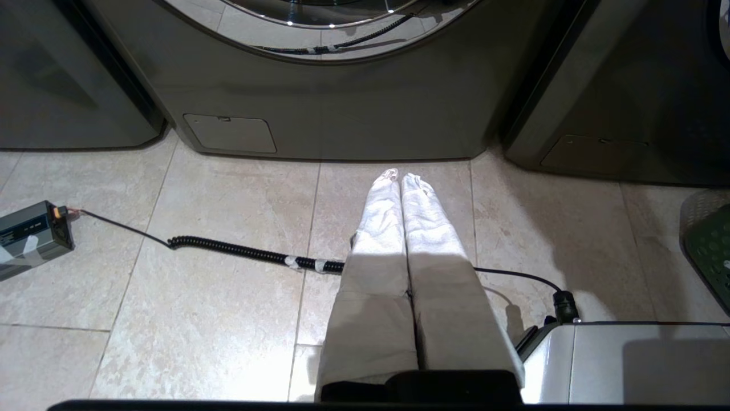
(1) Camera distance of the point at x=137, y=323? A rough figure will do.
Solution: The camera is 0.69 m from the point at x=137, y=323.
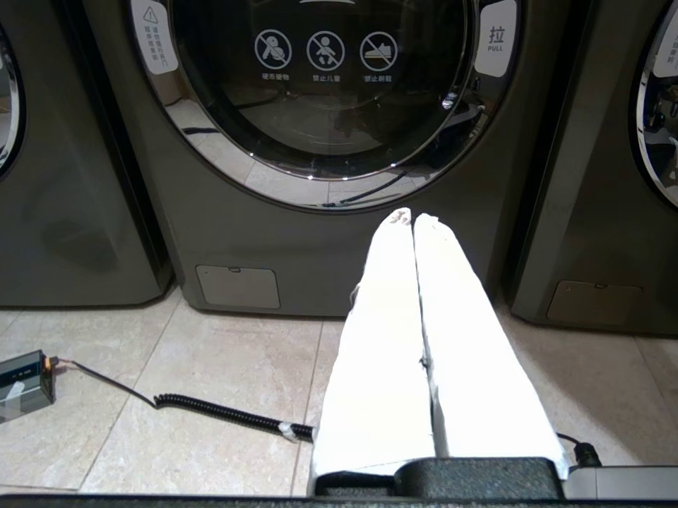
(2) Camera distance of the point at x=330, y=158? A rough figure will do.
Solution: The camera is 0.77 m from the point at x=330, y=158.
